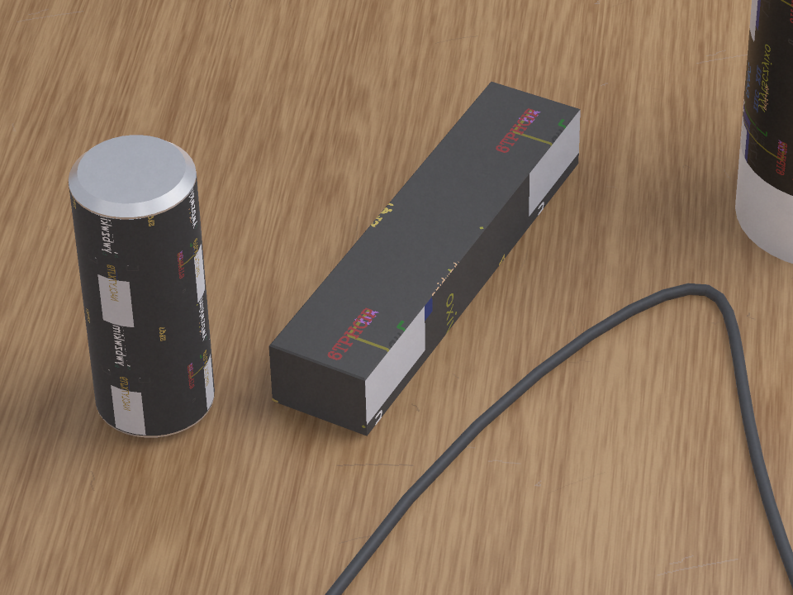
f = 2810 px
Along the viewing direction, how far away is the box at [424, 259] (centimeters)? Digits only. 127
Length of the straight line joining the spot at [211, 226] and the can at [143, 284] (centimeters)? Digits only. 17
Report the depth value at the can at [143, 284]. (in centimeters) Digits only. 117
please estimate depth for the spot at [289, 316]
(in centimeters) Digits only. 129
